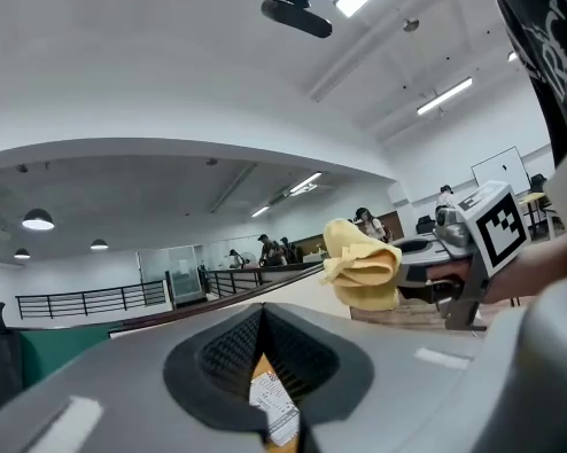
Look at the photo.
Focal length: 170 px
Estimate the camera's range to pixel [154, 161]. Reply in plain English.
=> Maybe 2.42 m.
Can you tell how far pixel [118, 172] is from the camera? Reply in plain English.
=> I'd estimate 2.22 m.
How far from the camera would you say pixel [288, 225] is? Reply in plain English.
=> 5.53 m, roughly.
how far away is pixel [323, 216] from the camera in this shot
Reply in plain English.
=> I'd say 5.41 m.
